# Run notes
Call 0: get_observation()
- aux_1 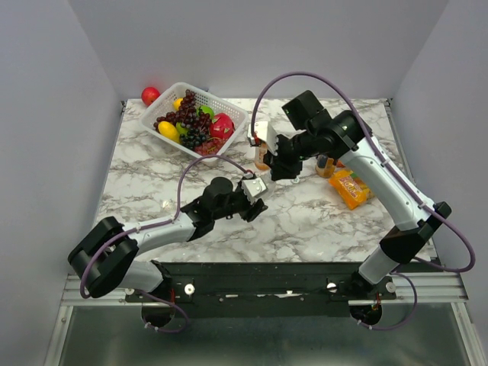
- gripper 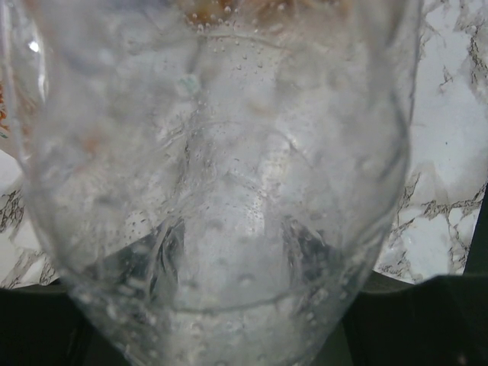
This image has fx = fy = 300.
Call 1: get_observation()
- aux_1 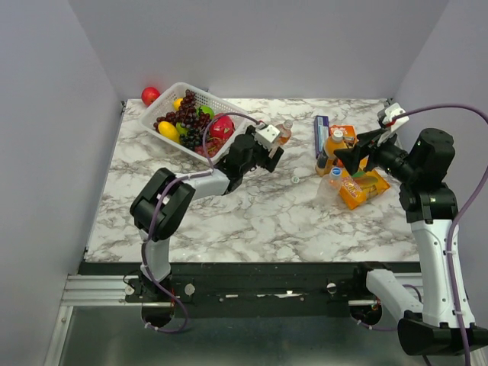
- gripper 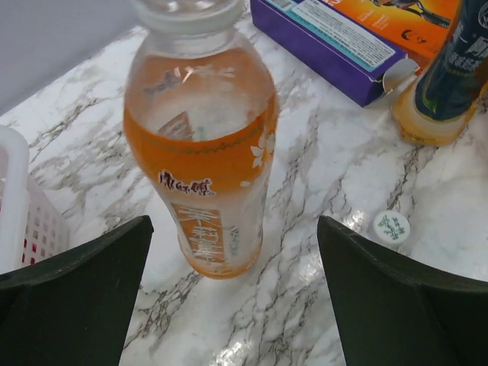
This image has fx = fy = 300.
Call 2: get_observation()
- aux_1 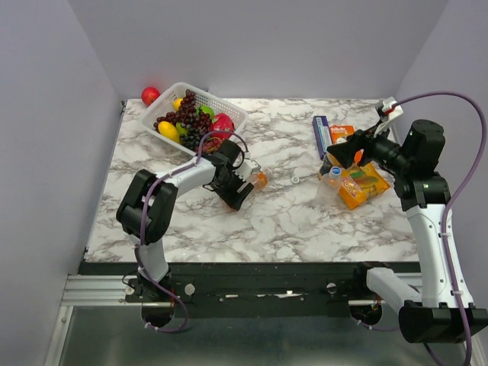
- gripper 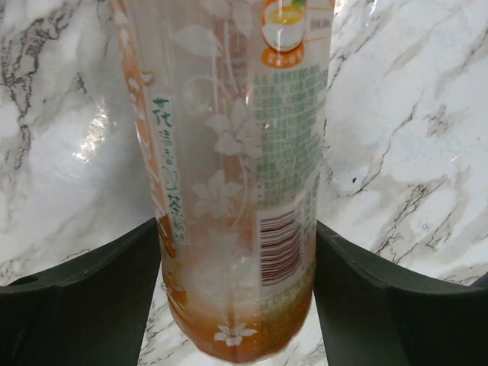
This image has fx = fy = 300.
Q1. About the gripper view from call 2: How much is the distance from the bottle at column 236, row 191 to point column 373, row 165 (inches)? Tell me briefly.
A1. About 4.1 inches.

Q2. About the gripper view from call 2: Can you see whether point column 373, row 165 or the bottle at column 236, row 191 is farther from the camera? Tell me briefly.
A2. point column 373, row 165

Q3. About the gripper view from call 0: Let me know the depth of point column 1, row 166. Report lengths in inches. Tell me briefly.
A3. 11.6 inches, roughly.

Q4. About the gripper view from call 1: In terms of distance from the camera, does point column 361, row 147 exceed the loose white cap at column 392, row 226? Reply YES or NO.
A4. YES.

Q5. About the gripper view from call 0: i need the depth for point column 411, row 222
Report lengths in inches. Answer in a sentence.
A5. It's about 9.9 inches away.

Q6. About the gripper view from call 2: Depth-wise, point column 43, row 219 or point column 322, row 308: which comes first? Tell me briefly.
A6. Closer: point column 322, row 308

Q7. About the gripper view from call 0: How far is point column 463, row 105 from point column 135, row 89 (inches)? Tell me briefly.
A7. Somewhere around 12.6 inches.

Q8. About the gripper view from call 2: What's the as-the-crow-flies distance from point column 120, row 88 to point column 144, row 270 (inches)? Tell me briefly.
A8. Around 2.9 inches, point to point.

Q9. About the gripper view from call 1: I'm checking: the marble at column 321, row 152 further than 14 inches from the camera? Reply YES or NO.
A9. NO.

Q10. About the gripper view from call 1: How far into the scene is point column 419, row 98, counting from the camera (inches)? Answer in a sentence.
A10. The depth is 9.2 inches.

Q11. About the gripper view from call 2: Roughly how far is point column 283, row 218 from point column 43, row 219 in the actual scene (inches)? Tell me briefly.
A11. Around 4.7 inches.

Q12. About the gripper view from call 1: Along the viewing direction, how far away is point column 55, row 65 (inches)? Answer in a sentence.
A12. I'd estimate 15.1 inches.

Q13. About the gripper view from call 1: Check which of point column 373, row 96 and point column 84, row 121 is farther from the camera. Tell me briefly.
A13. Point column 84, row 121.

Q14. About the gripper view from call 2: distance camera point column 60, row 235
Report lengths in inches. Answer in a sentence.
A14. It's 5.8 inches away.

